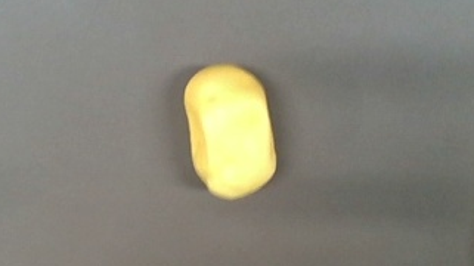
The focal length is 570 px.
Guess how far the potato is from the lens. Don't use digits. thirty-eight centimetres
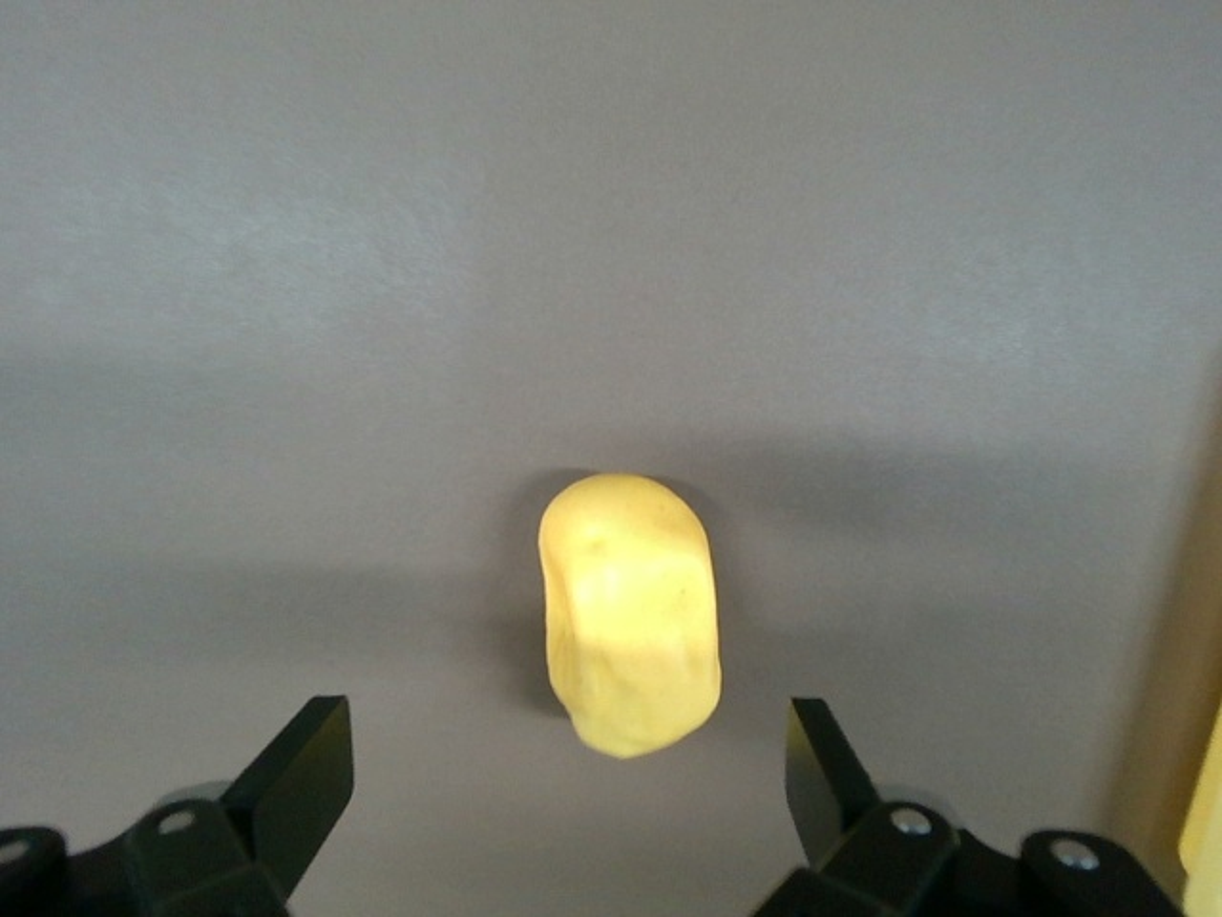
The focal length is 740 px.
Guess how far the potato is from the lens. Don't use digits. twenty-one centimetres
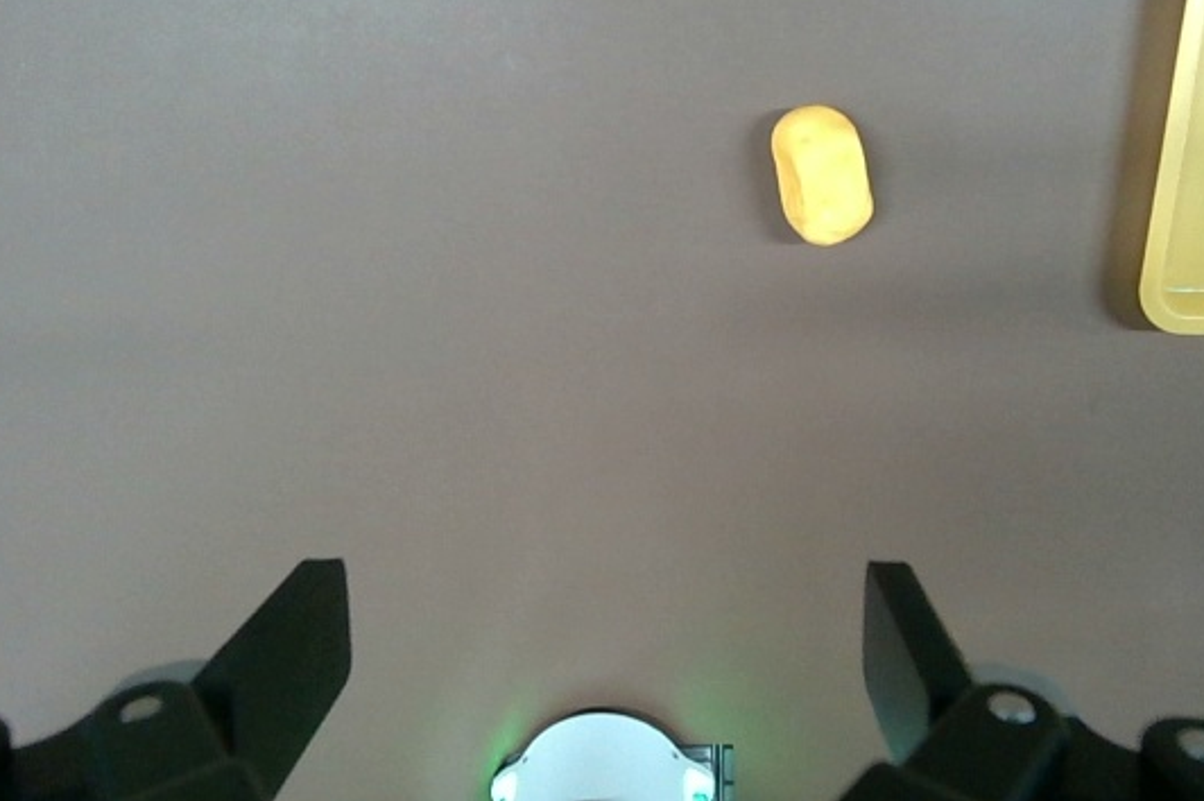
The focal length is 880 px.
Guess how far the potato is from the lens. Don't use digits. fifty-six centimetres
